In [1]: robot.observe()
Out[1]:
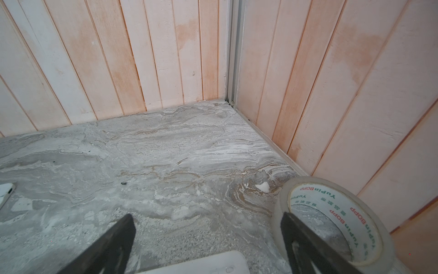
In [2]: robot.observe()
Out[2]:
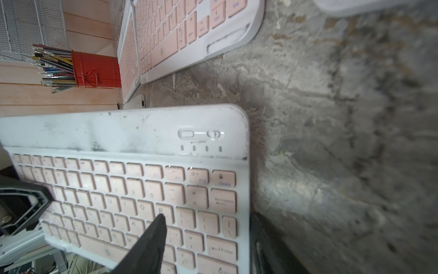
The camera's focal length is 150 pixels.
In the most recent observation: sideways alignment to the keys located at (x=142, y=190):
5.5 cm left
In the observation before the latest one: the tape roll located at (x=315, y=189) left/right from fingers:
14.0 cm right
